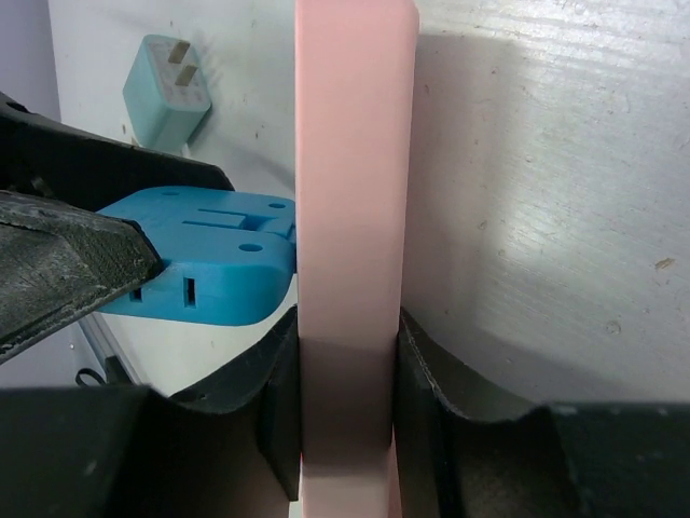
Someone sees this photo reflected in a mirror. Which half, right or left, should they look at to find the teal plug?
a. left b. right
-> b
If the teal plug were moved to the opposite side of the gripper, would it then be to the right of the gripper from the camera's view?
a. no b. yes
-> b
